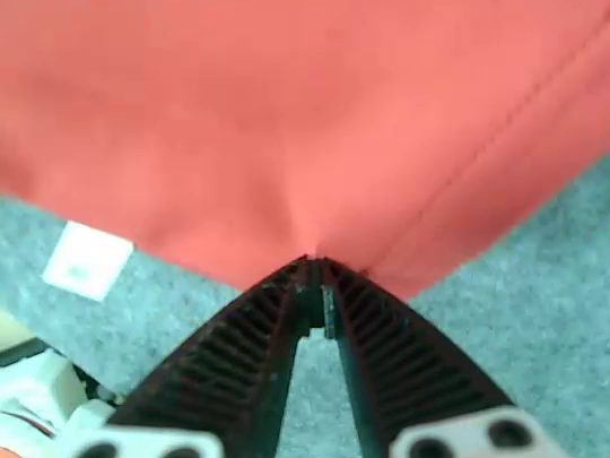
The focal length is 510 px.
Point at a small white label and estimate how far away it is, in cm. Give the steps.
Location: (86, 259)
Edges: (55, 249), (119, 274)
Size in the image = √((119 - 55)² + (274 - 249)²) = 69 px
Physical size ≈ 2.2 cm
Distance = focal length × physical size / size in the image = 510 × 2.2 / 69 = 16.3 cm
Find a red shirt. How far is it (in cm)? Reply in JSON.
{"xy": [340, 87], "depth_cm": 12.7}
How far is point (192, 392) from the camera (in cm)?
8.7
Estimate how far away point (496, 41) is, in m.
0.118
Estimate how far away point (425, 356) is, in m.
0.096
